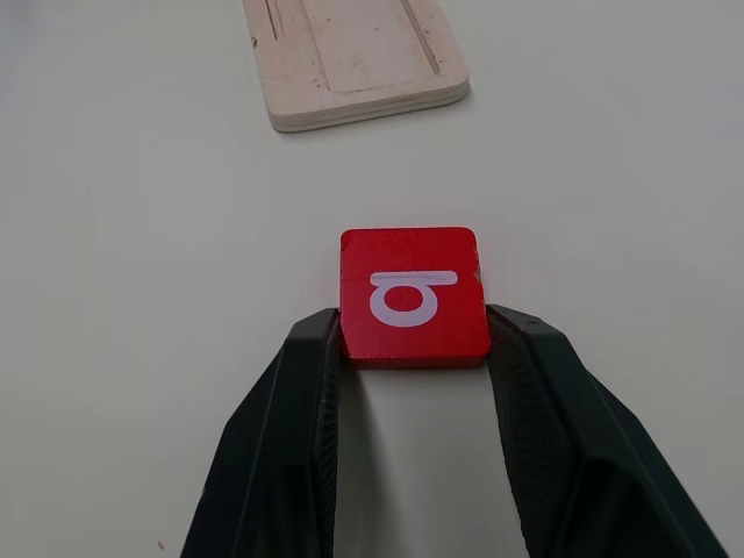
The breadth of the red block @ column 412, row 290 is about 3.0 centimetres.
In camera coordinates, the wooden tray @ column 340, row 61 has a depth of 14.2 centimetres.
